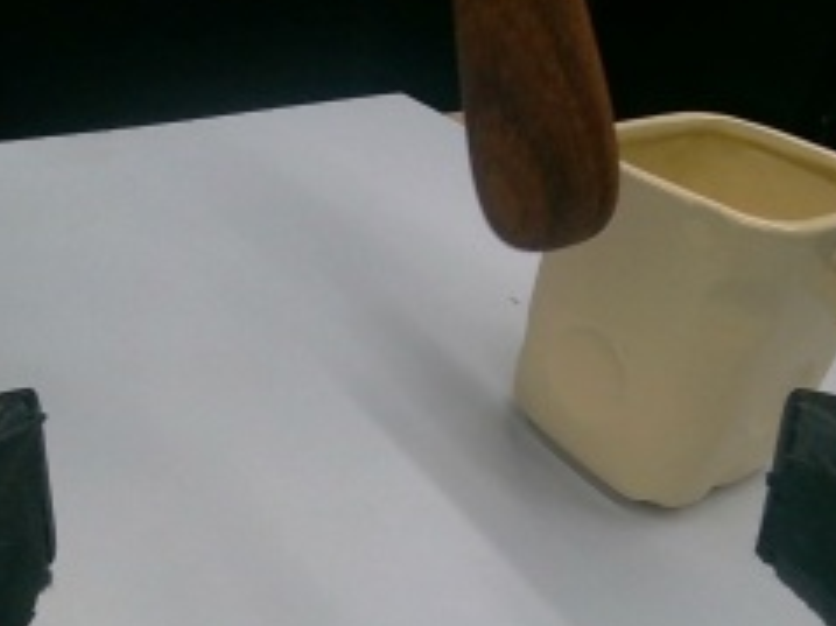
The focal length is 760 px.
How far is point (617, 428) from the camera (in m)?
0.248
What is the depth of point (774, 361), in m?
0.224
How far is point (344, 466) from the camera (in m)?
0.271
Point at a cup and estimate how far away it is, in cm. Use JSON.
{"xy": [694, 306], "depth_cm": 21.2}
